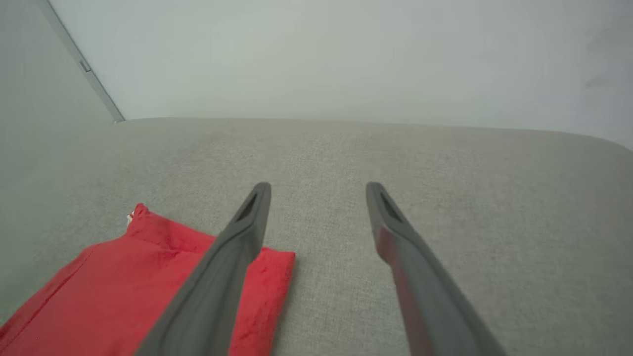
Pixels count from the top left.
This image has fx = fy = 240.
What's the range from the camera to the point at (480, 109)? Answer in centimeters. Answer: 55.0 centimeters
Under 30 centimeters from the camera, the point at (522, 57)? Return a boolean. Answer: False
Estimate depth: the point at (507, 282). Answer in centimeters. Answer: 20.0 centimeters
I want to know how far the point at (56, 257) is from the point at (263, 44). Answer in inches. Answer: 22.1 inches
